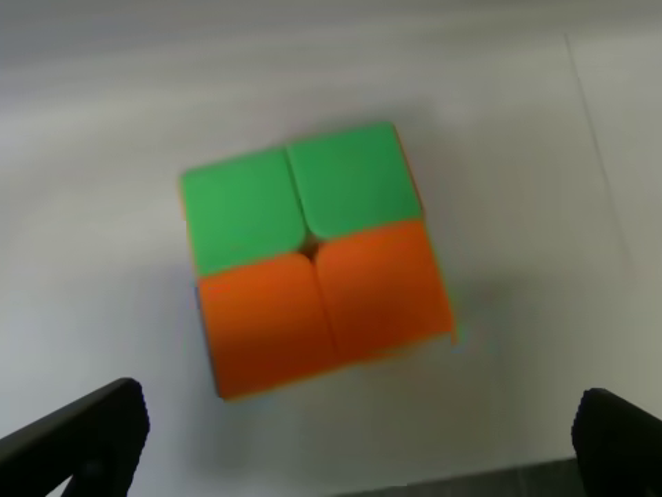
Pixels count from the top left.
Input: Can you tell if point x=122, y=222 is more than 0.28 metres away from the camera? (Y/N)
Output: N
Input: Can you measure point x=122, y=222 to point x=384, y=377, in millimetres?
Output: about 104 millimetres
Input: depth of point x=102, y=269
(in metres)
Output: about 0.16 metres
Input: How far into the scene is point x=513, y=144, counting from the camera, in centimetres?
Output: about 16 centimetres
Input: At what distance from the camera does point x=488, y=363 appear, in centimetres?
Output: about 15 centimetres
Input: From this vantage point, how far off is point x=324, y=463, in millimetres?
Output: about 141 millimetres
